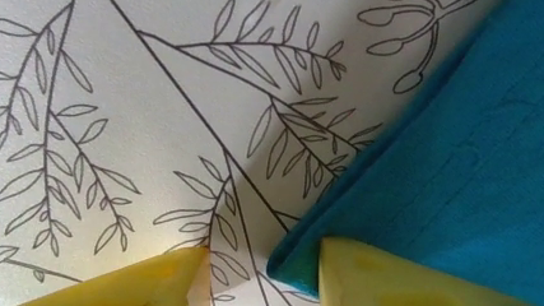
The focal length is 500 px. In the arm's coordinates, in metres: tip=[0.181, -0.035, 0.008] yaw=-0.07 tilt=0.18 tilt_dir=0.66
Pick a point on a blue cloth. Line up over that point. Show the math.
Blue cloth: at (512, 184)
Going straight down, the gripper lands at: (264, 264)
Gap right in the image ≈ 0.045 m
Gap up in the image ≈ 0.015 m
Image right, in the arm's axes = (cos(yaw), sin(yaw)) = (cos(-0.07), sin(-0.07)) = (0.998, -0.070)
Image up, in the arm's axes = (-sin(yaw), cos(yaw)) = (0.070, 0.998)
Move = gap right × image right + gap up × image up = 0.045 × (0.998, -0.070) + 0.015 × (0.070, 0.998) = (0.046, 0.012) m
Goal = tip + move = (0.181, -0.035) + (0.046, 0.012) = (0.227, -0.023) m
Length of the move = √(0.046² + 0.012²) = 0.048 m
Lined up before the move (within 0.02 m)? 0.048 ≥ 0.02, so no
